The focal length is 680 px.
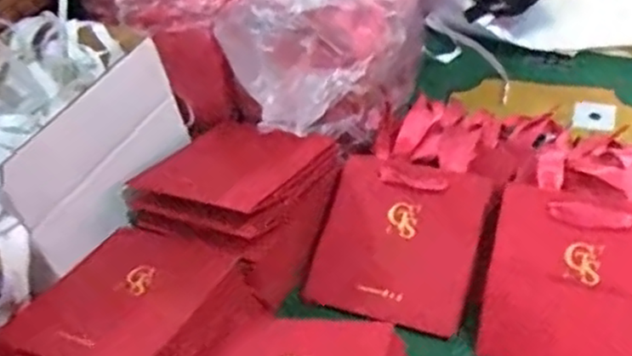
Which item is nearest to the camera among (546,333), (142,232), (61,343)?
(546,333)

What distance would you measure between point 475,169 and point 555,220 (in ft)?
0.366

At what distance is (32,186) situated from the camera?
1.958ft

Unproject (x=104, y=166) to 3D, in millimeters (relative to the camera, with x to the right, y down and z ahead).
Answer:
(-185, -11, 631)

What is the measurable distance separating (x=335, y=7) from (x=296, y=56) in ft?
0.248

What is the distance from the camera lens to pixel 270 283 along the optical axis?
0.603 metres

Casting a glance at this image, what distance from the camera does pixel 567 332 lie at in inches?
20.02

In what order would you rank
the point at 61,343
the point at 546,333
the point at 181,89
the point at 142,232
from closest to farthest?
1. the point at 546,333
2. the point at 61,343
3. the point at 142,232
4. the point at 181,89

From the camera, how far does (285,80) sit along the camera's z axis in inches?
22.35

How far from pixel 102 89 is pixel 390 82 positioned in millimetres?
307

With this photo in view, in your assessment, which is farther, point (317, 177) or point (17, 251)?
point (317, 177)

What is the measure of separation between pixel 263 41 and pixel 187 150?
6.47 inches

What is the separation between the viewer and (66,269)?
0.633 m

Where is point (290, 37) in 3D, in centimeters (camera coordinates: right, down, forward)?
(-2.0, -11.8, 57.4)

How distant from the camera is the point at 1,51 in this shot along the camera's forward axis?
654 mm

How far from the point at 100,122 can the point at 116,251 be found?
11.4 cm

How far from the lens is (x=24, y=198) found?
1.957ft

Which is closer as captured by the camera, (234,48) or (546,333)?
(546,333)

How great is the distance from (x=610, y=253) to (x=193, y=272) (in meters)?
0.336

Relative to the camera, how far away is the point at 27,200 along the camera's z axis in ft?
1.967

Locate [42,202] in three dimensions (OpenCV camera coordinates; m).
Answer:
(-0.227, 0.019, 0.608)

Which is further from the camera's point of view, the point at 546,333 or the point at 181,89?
the point at 181,89

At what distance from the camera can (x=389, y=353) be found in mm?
515
